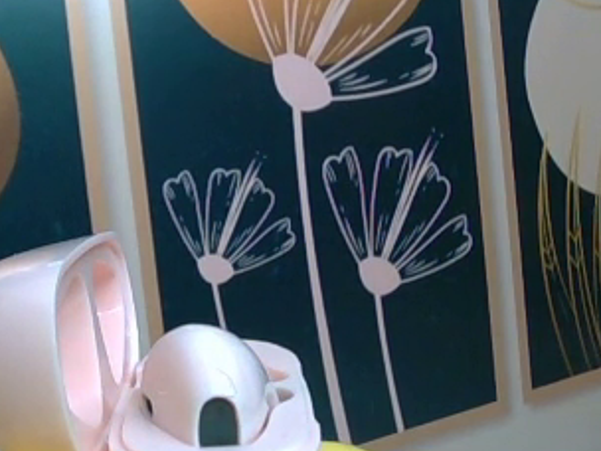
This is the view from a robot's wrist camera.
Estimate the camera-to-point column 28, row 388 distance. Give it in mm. 68 millimetres
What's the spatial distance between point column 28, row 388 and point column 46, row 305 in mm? 8 millimetres
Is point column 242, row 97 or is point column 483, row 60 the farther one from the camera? Point column 483, row 60
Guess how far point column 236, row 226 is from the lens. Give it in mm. 590 millimetres
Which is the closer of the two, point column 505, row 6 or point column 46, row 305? Point column 46, row 305
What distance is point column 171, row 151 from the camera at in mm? 561 millimetres
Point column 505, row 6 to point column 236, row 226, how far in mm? 331 millimetres
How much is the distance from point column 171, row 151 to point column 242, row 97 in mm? 71 millimetres
